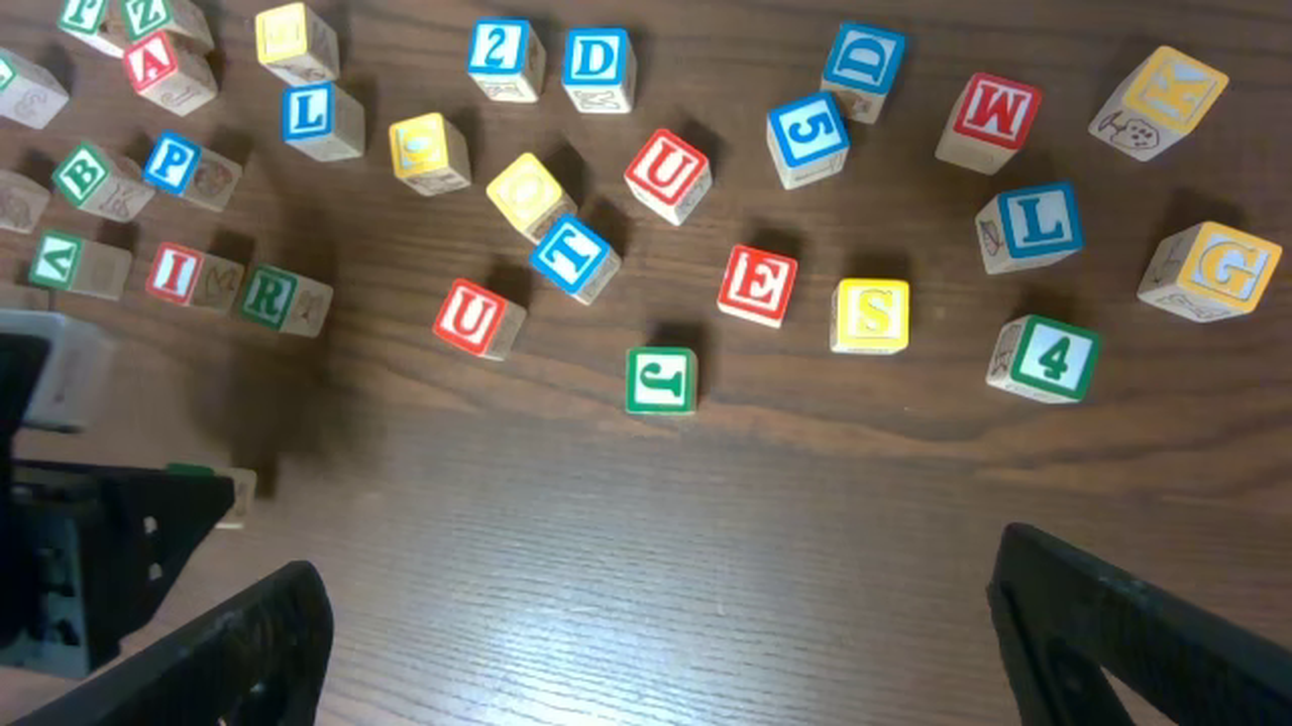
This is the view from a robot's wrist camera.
Query: Would moving the gripper leftward in the image take it from the red-faced cube near x=756, y=291 toward the green-faced cube near x=1046, y=349?
Result: no
Query: If the frame were rotated by two half-turns, where would the red-faced cube near x=756, y=291 sit relative to the green-faced cube near x=1046, y=349, left or right?
Result: left
